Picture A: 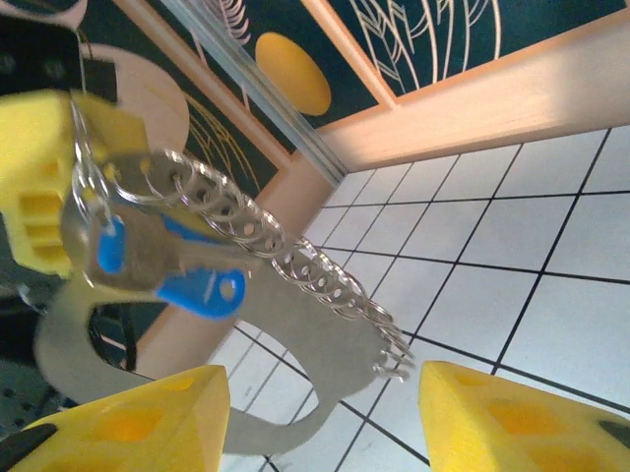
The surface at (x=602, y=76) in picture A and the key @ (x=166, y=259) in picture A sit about 495 mm from each other.
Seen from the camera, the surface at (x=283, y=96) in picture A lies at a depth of 798 mm.
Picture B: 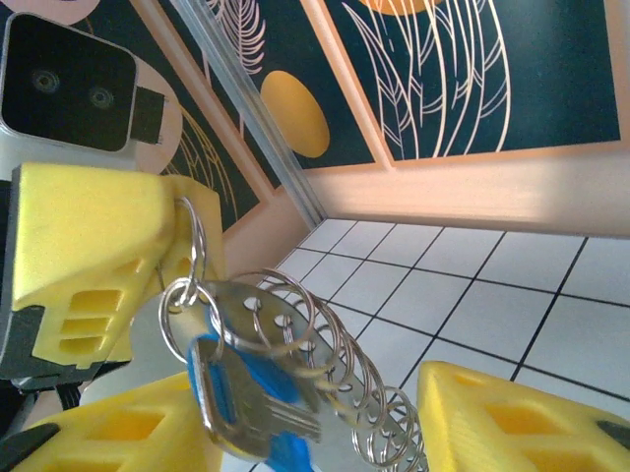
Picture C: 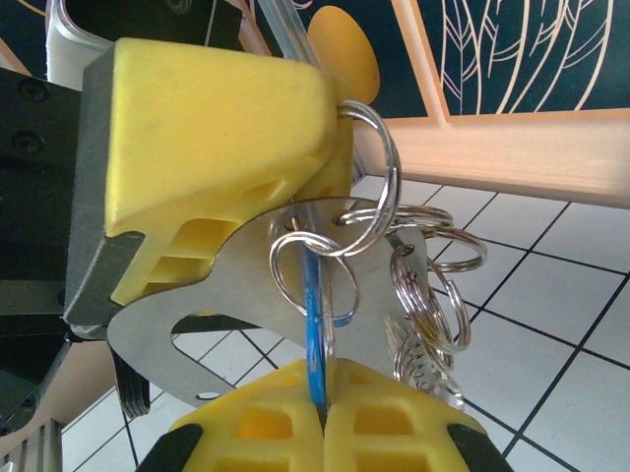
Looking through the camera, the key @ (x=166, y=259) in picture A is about 113 mm away.
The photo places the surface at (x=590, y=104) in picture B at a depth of 399 mm.
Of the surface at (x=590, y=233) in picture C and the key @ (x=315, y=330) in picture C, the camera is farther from the surface at (x=590, y=233) in picture C.
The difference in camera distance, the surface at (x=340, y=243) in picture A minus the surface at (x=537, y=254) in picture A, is 290 mm.
